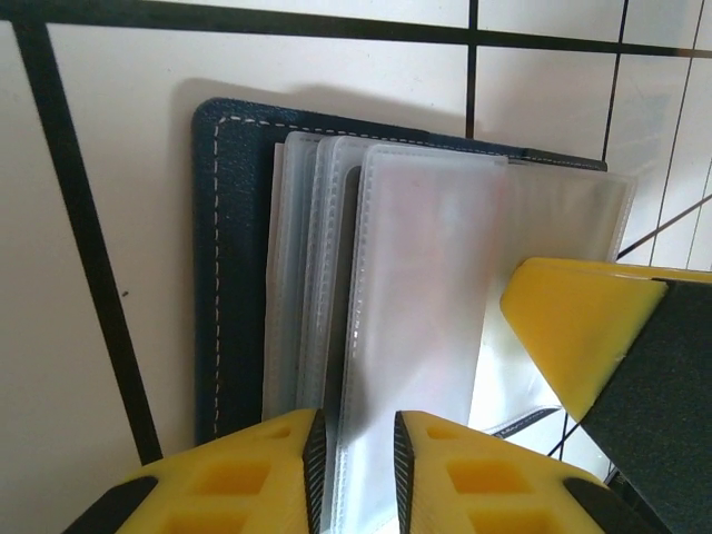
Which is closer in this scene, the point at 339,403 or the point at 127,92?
the point at 127,92

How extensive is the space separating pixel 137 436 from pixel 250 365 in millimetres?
24

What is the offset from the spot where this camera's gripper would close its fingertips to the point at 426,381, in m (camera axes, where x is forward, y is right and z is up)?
(0.015, 0.017, 0.007)

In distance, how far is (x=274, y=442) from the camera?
0.075 meters

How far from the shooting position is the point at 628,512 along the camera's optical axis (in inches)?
2.20

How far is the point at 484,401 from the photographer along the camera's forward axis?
0.512 feet

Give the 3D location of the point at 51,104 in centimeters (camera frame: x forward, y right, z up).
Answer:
(6.2, -4.3, 2.4)

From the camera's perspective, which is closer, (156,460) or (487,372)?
(156,460)

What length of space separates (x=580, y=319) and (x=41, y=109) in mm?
109

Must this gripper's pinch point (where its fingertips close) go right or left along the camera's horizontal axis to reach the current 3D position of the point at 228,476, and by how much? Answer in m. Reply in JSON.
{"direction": "left", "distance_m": 0.022}

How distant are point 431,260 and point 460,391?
44mm

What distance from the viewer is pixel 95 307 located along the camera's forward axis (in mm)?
72

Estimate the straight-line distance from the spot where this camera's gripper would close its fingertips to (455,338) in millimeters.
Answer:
36

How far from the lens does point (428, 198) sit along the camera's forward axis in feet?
0.305

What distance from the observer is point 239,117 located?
0.254 ft

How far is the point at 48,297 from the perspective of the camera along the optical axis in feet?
0.221

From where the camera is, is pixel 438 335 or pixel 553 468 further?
pixel 438 335

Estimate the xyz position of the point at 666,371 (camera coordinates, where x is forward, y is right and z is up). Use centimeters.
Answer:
(9.0, 6.4, -2.1)

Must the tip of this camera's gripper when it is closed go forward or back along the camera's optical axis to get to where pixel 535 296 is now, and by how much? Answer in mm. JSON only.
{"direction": "forward", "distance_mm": 20}

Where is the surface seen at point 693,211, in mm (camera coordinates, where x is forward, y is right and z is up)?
(322, 251, 43)

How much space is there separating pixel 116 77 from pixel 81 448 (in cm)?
6.2

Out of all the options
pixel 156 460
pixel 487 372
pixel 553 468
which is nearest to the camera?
pixel 553 468

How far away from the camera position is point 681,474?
89 mm

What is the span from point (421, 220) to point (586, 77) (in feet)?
0.393

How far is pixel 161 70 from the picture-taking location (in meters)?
0.070

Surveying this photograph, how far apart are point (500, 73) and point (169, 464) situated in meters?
0.129

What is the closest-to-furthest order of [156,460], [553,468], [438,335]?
1. [553,468]
2. [156,460]
3. [438,335]
